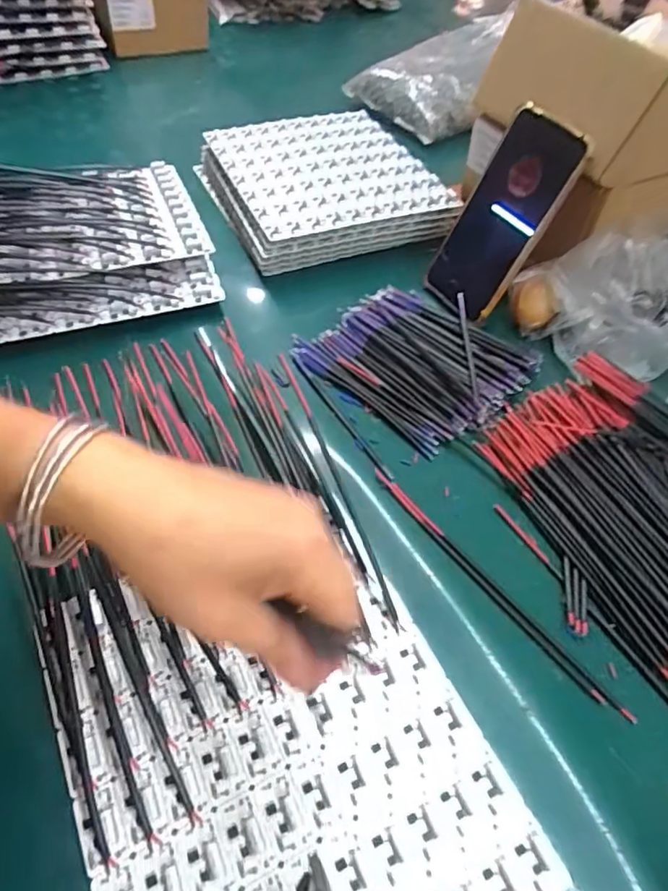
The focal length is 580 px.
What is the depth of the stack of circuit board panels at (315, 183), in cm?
61.7
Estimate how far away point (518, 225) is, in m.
0.48
